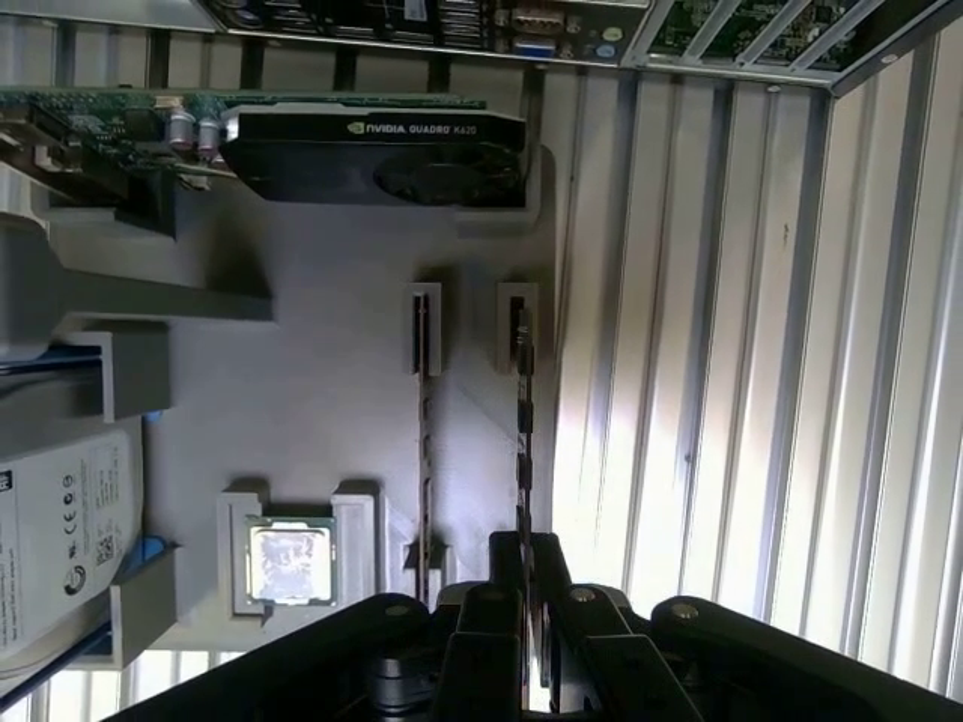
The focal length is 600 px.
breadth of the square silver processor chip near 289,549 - 3.5 cm
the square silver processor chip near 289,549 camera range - 23.9 cm
